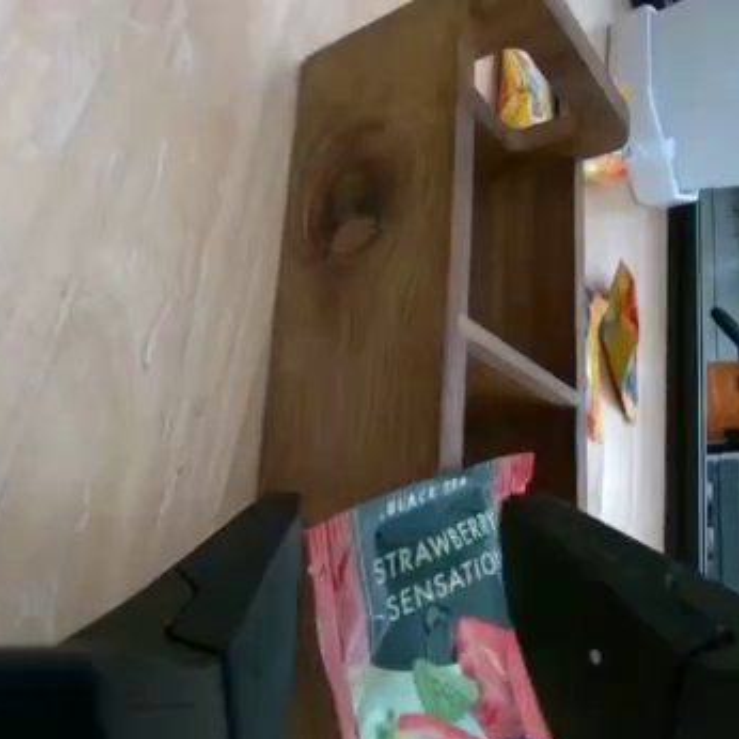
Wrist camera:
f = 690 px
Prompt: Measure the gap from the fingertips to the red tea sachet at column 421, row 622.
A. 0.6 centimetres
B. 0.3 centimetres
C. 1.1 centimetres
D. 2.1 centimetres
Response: D

